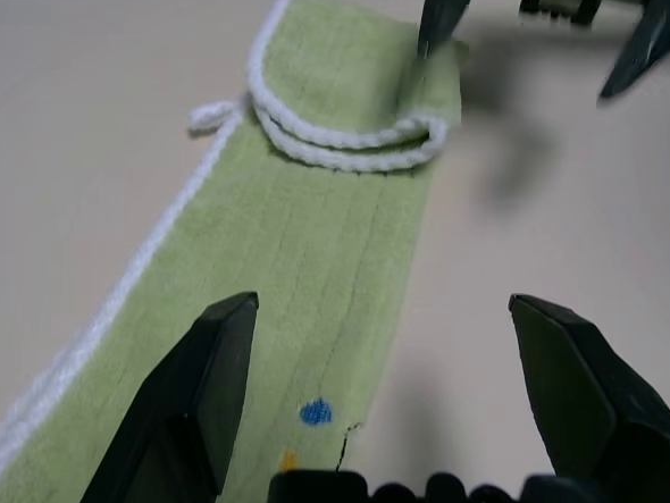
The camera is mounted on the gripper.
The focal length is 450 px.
Work out how far the small blue motif is from the camera's viewpoint. A rough figure will do. Say it as you would aloud.
Answer: seventeen centimetres
Find the distance between the spot at pixel x=643, y=226 and the camera. A rough figure will do. Say it as you would aloud.
Answer: twenty-four centimetres
The towel seen at x=331, y=248 — depth? A rough figure will do. Say it as you would aloud.
Answer: twenty-two centimetres
